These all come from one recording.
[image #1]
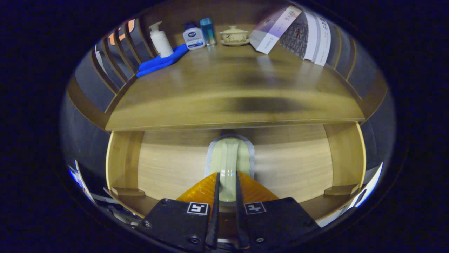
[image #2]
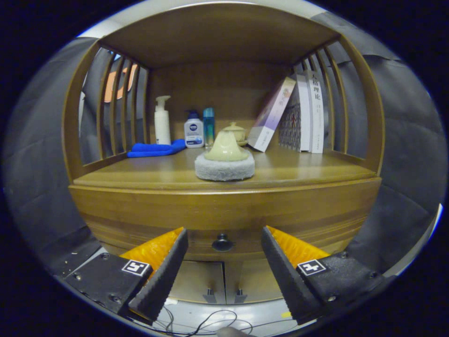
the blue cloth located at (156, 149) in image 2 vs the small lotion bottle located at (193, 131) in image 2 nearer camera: the blue cloth
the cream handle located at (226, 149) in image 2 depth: 16.7 cm
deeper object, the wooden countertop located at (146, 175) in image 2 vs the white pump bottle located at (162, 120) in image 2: the white pump bottle
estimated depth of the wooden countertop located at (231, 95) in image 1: 13.5 cm
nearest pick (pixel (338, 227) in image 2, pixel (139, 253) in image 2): pixel (139, 253) in image 2
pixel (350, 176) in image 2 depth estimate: 15.3 cm
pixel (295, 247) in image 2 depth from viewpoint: 9.3 cm
